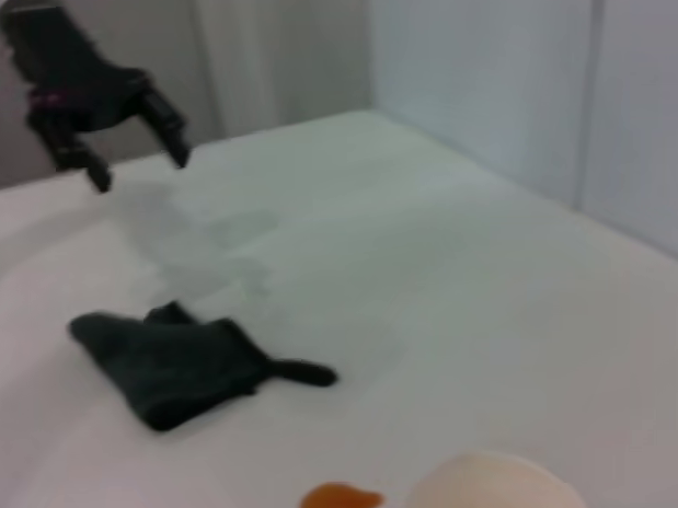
> Is distance camera to pixel (254, 411) smaller than 0.28 m?
No
> is pixel (72, 94) more distant from the lens than pixel (655, 288)
No
> What's the distance from my viewpoint to pixel (659, 117), in m?
0.521
> How far is pixel (254, 411) away from pixel (541, 387), in m?
0.190
